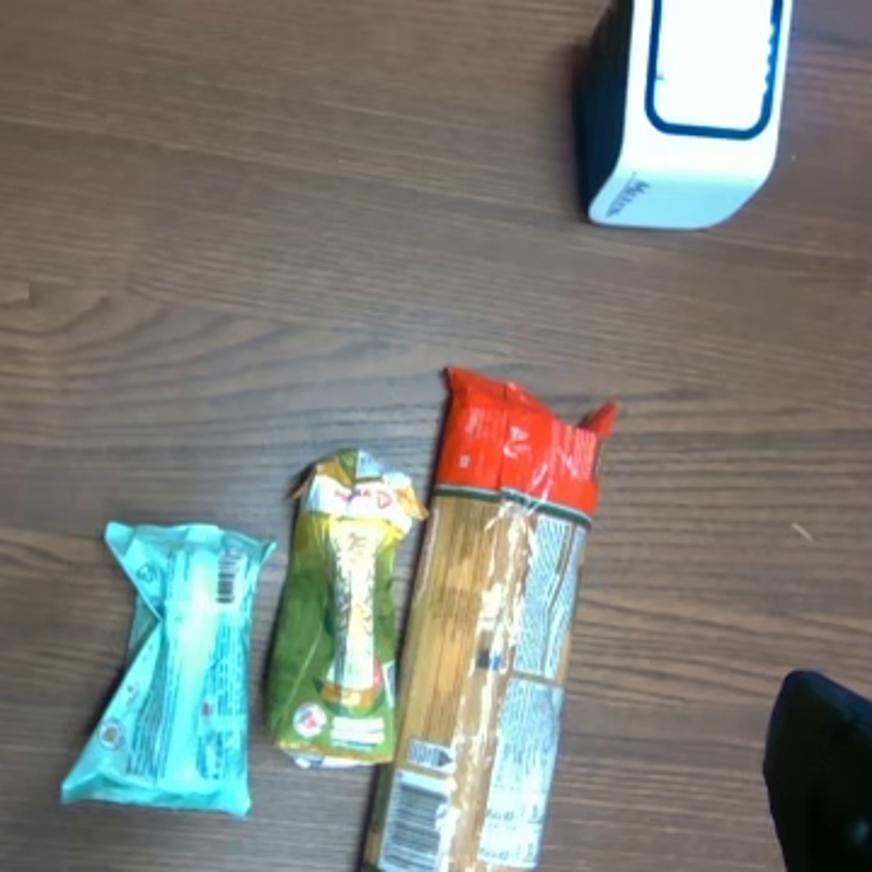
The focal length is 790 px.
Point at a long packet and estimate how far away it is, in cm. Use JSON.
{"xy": [461, 810], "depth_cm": 34.7}
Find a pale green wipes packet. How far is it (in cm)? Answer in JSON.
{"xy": [163, 759], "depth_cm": 33.9}
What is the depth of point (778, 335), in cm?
46.9
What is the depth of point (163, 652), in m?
0.35
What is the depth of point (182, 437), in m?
0.40
